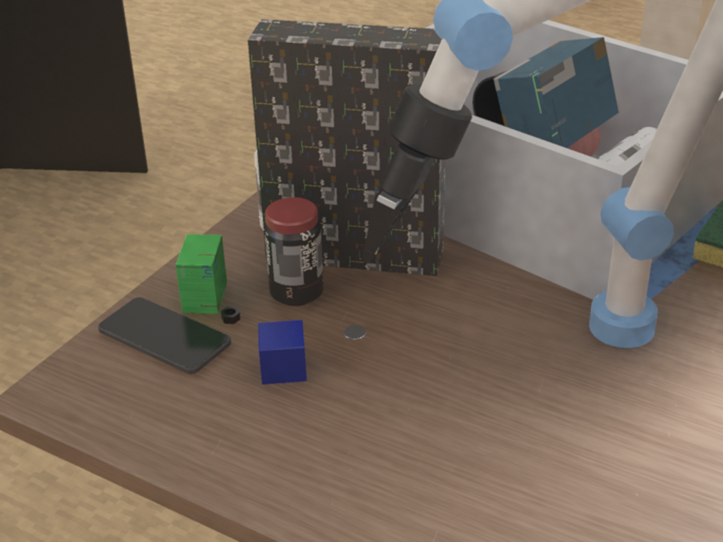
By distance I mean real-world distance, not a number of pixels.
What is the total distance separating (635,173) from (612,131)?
325mm

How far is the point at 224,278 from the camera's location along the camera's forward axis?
1325 mm

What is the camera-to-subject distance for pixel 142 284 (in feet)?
4.403

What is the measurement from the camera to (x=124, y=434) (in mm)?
1132

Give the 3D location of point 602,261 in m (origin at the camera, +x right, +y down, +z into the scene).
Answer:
(0.268, -0.011, 1.263)

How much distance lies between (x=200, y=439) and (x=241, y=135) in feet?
7.978

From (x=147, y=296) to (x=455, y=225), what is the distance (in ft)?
1.245

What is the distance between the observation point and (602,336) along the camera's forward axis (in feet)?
4.021

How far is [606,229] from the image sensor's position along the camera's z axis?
1239 millimetres

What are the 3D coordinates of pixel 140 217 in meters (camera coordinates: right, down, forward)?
(-0.604, -0.145, 3.100)

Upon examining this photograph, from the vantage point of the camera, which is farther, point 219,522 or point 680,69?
point 680,69

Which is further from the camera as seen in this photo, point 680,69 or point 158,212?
point 158,212

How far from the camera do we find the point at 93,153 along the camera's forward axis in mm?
3272

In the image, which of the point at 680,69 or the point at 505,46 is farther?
the point at 680,69

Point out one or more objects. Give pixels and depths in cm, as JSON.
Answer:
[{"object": "phone", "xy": [165, 335], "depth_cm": 124.7}, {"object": "cube", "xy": [282, 352], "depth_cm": 116.5}]

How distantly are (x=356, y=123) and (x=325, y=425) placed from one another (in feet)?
1.099

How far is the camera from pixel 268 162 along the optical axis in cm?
129.4

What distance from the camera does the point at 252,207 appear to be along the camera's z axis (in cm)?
147.6
